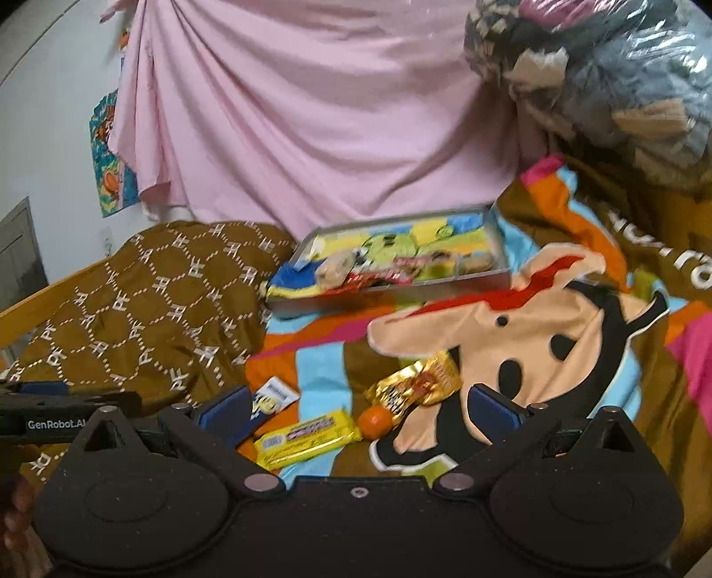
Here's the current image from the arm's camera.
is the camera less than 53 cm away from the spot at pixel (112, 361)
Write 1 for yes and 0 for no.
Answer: 1
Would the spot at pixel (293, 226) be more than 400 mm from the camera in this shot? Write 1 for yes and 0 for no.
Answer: 1
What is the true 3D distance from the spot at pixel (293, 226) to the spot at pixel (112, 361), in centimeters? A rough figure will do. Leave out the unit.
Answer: 43
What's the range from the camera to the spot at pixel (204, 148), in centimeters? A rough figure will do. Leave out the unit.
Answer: 61
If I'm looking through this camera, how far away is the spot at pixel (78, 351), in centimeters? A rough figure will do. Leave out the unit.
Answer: 34
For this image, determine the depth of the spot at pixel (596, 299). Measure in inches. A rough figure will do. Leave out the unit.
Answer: 11
